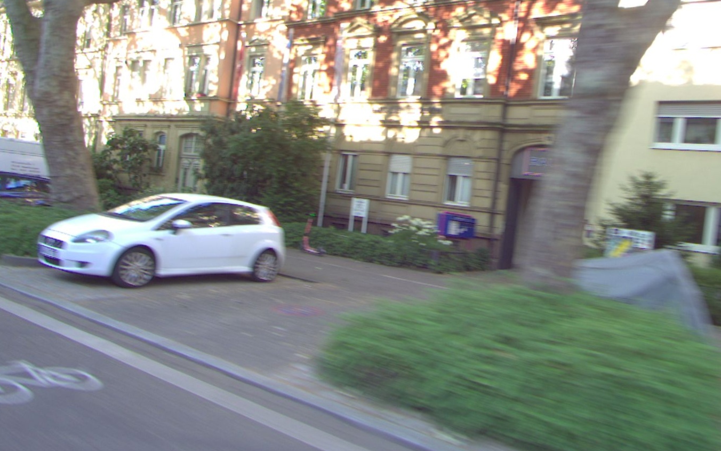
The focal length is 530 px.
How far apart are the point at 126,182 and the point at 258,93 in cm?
870

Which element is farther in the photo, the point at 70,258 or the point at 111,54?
the point at 111,54

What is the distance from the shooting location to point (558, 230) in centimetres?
535

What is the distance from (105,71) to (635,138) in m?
29.7

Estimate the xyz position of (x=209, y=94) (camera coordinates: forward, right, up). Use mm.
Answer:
(25553, -6933, 5894)

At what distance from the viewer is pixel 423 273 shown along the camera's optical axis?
14.7 m

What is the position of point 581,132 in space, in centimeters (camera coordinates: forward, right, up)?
(514, 225, 91)

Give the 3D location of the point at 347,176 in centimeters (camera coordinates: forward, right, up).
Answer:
(2101, -46, 186)

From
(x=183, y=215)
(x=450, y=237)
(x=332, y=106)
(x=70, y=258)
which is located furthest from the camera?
(x=332, y=106)

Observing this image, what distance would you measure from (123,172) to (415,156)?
602 inches

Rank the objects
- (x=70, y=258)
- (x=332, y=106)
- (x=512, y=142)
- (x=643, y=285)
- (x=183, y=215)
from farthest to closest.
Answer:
(x=332, y=106), (x=512, y=142), (x=183, y=215), (x=70, y=258), (x=643, y=285)

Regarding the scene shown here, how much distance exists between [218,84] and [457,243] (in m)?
14.2

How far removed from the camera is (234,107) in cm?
2115

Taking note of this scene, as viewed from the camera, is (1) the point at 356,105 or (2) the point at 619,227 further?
(1) the point at 356,105

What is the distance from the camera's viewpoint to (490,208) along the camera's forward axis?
1715 centimetres

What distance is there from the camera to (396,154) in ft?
64.5

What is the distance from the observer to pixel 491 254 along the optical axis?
55.4 feet

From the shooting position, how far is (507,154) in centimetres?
1704

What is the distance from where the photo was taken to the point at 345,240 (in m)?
16.3

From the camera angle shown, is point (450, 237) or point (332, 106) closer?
point (450, 237)

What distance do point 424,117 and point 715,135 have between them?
9228 mm

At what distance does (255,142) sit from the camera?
1938cm

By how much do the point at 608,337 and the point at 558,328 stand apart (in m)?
0.45
